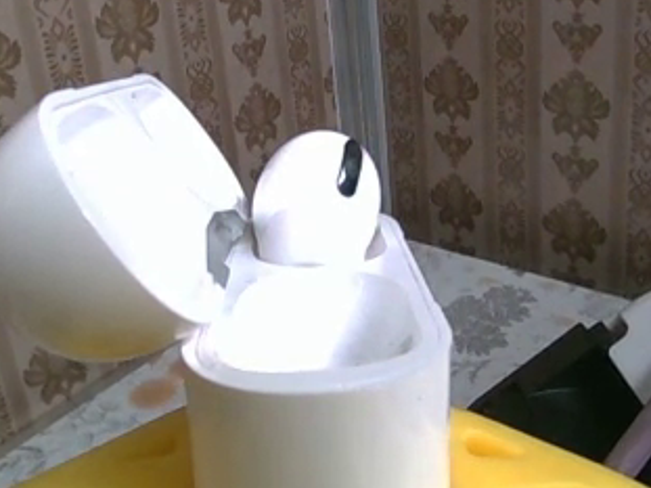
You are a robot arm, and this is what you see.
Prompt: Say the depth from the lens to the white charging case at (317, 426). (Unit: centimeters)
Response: Roughly 5.9 centimeters.

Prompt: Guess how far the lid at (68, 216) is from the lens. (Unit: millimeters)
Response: The lid at (68, 216) sits about 54 millimeters away.

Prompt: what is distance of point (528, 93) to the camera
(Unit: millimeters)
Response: I'd estimate 820 millimeters.

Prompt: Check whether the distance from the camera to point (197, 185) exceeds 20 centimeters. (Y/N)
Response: N

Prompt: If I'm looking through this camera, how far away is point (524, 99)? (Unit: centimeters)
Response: Its depth is about 82.5 centimeters.

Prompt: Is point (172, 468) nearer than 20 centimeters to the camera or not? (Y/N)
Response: Y

